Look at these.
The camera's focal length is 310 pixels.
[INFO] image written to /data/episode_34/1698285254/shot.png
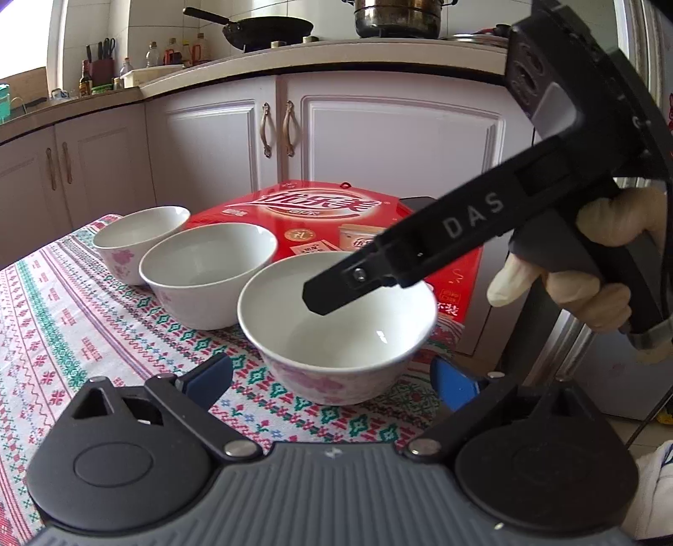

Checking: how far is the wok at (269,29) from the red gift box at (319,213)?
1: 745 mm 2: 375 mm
1
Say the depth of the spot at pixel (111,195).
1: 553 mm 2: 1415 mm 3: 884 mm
3
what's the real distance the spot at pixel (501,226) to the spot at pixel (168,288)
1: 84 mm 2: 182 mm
2
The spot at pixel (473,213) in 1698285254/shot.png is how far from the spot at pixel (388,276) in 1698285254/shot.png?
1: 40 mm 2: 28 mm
1
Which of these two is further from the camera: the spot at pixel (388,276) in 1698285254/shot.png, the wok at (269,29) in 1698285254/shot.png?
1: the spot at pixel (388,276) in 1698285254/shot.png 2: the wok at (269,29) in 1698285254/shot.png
2
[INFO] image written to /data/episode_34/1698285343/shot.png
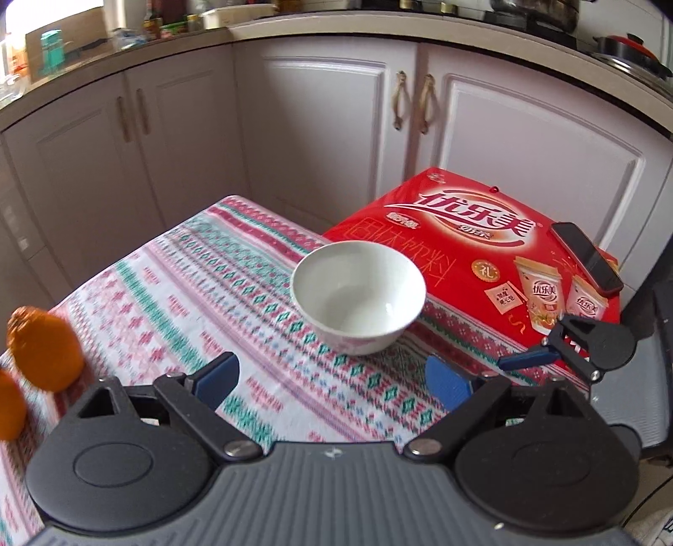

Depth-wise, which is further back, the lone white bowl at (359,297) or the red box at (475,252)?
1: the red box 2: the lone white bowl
1
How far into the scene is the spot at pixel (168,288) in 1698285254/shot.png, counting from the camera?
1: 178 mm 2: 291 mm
1
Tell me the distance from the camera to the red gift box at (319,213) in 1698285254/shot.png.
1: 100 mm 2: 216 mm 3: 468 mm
3
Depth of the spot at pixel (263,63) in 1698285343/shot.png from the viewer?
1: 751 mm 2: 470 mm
1
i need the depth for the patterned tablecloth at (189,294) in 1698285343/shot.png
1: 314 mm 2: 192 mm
1
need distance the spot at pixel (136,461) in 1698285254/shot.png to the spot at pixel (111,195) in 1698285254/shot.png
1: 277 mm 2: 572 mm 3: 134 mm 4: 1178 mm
4
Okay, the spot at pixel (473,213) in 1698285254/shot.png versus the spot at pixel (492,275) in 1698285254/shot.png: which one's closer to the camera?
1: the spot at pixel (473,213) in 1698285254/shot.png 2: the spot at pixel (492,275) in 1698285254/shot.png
1
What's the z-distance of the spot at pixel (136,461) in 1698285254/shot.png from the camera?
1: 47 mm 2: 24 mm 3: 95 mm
1
